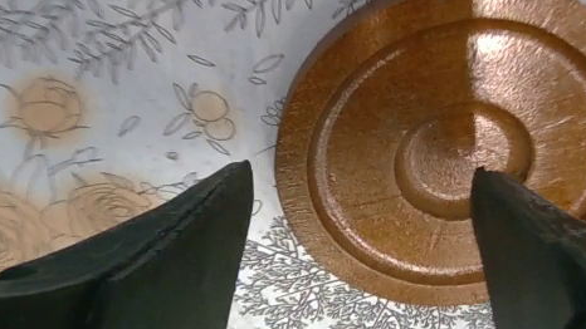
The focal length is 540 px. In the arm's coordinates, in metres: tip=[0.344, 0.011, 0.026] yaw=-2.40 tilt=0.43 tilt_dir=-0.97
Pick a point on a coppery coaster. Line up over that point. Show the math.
Coppery coaster: at (475, 74)
Where the gripper would land: (360, 168)
Offset right in the picture ≈ 0.031 m
Offset up in the picture ≈ 0.029 m
Picture right, in the arm's axes = (cos(yaw), sin(yaw)) = (cos(-2.40), sin(-2.40)) = (-0.737, -0.675)
Picture up, in the arm's axes = (-sin(yaw), cos(yaw)) = (0.675, -0.737)
Move = offset right · picture right + offset up · picture up = 0.031 · (-0.737, -0.675) + 0.029 · (0.675, -0.737) = (-0.003, -0.042) m
New position = tip + move = (0.344, 0.011) + (-0.003, -0.042) = (0.341, -0.031) m
Length of the move = √((-0.003)² + (-0.042)²) = 0.042 m
Lined up to begin with (within 0.02 m)? 0.042 ≥ 0.02, so no
